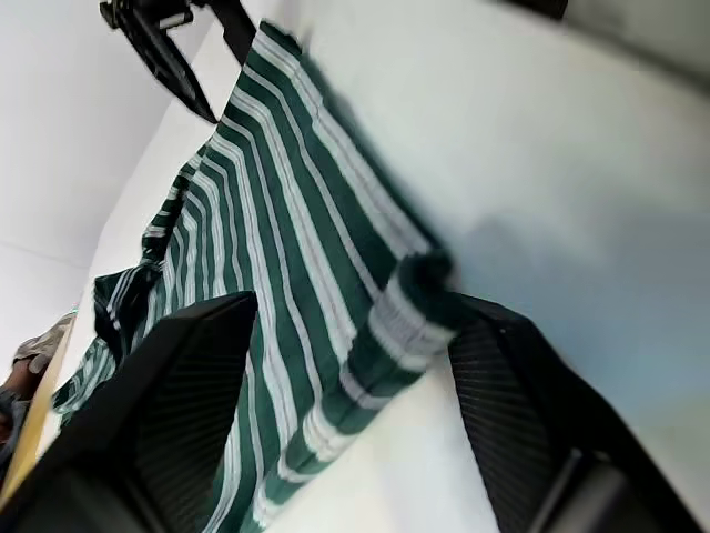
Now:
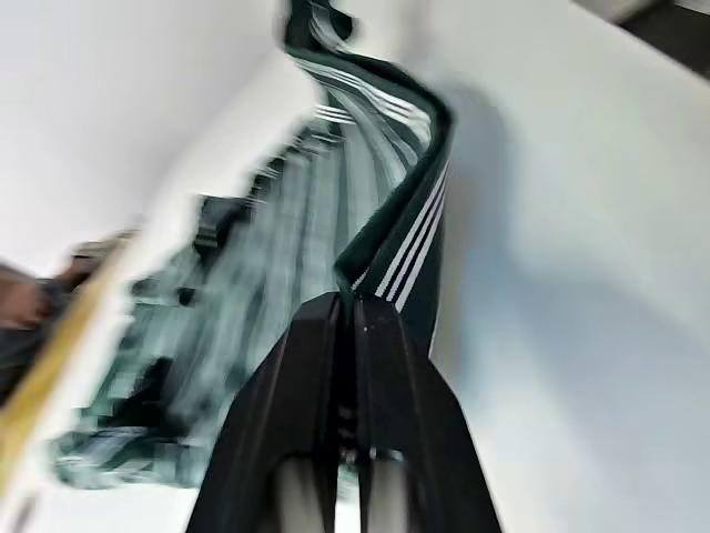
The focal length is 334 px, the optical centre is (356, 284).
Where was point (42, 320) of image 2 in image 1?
[1, 426]
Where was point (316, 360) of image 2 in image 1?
on the gripper
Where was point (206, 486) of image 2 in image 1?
on the gripper
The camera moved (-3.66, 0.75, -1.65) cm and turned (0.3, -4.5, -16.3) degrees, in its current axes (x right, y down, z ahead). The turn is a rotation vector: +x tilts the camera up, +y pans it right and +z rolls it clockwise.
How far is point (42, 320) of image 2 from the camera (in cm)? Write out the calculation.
Same point in image 1: (1, 426)
Lens distortion: too large to triangulate
Estimated depth: about 88.0 cm
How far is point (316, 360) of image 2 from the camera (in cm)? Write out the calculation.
Same point in image 1: it moves with the camera, so can't triangulate
Estimated depth: about 6.3 cm
